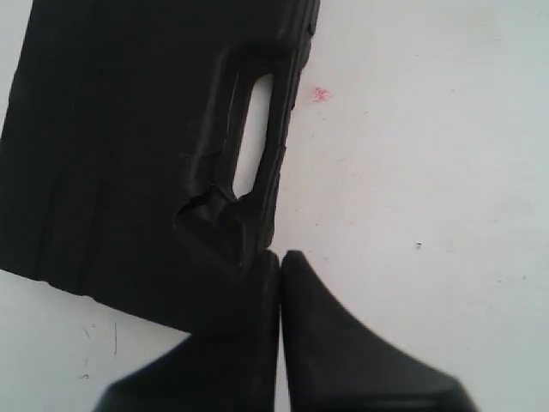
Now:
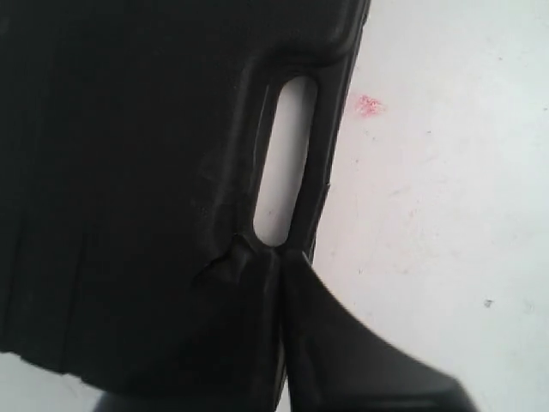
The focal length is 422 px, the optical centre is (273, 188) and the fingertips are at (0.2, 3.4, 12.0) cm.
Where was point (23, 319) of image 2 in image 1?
[53, 253]
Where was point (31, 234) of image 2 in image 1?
[62, 184]
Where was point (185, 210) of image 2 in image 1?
[174, 161]
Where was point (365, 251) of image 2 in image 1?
[320, 207]
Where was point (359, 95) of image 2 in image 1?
[313, 87]
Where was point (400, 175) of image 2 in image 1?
[345, 146]
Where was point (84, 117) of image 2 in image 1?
[104, 94]
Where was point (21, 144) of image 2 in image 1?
[58, 116]
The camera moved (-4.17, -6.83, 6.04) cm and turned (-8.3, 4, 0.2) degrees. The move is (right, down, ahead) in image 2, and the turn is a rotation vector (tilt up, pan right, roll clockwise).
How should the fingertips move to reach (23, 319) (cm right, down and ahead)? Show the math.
Match in image 1: (53, 253)
Lens distortion: small
With the camera's turn undone = (53, 253) rotated by (8.3, -4, -0.2) degrees = (17, 194)
Disparity in y = 194 - 319 = -125 px
Pixels from centre = 194 - 188 = 6 px
Depth = (focal length · move down - pixels from centre · move ahead) / disparity = (422 · (-6.83) - 6 · 6.04) / (-125) = (-2882.26 - 36.24) / (-125) = -2918.5 / (-125) = 23.3 cm
Right of the camera ≈ -13.6 cm
Down from the camera ≈ 7.2 cm
From the fingertips = (right, down, depth) - fingertips = (-13.6, 7.2, 23.3) - (0.2, 3.4, 12.0) = (-13.8, 3.8, 11.3) cm
Between the fingers? no
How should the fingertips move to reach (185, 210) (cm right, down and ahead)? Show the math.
Match in image 1: (174, 161)
Lens distortion: small
With the camera's turn undone = (174, 161) rotated by (8.3, -4, -0.2) degrees = (140, 98)
Disparity in y = 98 - 210 = -112 px
Pixels from centre = 98 - 188 = -90 px
Depth = (focal length · move down - pixels from centre · move ahead) / disparity = (422 · (-6.83) - (-90) · 6.04) / (-112) = (-2882.26 - (-543.6)) / (-112) = -2338.66 / (-112) = 20.9 cm
Right of the camera = (x - centre x) · depth / focal length = (185 - 273) · 20.9 / 422 = -4.4 cm
Down from the camera = (y - centre y) · depth / focal length = (210 - 188) · 20.9 / 422 = 1.1 cm
From the fingertips = (right, down, depth) - fingertips = (-4.4, 1.1, 20.9) - (0.2, 3.4, 12.0) = (-4.6, -2.3, 8.9) cm
Between the fingers? no
